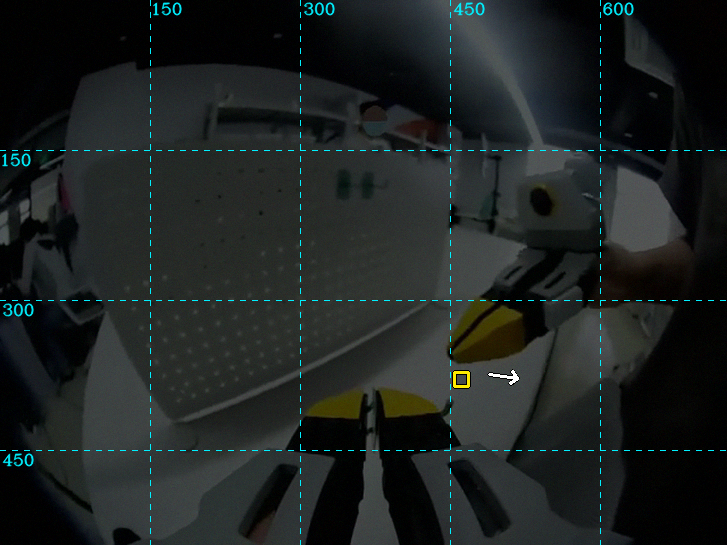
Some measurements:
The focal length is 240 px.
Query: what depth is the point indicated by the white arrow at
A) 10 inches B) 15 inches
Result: B
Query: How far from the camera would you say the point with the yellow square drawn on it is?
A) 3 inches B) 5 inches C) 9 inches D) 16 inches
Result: D
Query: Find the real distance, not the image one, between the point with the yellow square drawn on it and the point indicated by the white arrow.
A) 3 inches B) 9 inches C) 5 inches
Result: C
